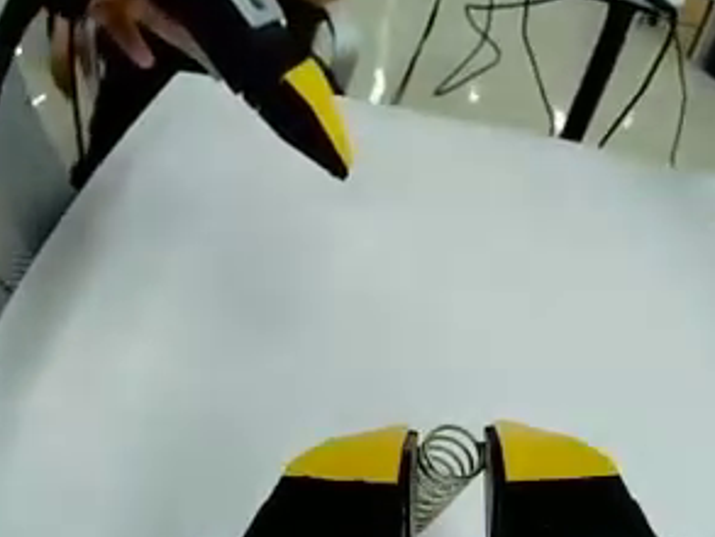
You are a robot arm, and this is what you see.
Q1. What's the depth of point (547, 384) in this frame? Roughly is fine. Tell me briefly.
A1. Roughly 0.23m.

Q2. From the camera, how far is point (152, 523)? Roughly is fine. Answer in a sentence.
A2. The camera is 0.16m from point (152, 523).

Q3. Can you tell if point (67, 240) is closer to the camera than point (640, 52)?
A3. Yep

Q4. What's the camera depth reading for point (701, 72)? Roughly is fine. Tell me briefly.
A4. Roughly 3.63m.

